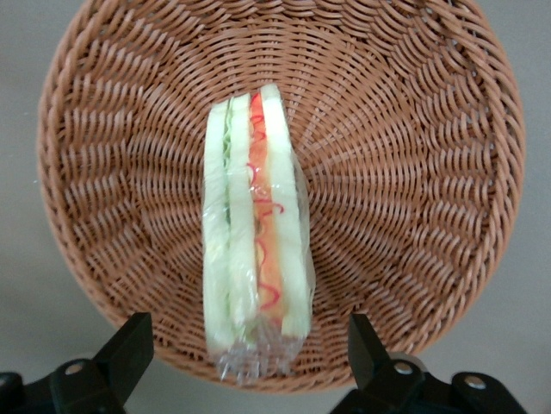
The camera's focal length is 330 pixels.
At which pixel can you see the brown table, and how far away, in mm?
I don't see the brown table anywhere in the frame.
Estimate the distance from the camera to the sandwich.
about 161 mm
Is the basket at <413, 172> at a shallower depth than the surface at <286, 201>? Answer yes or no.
no
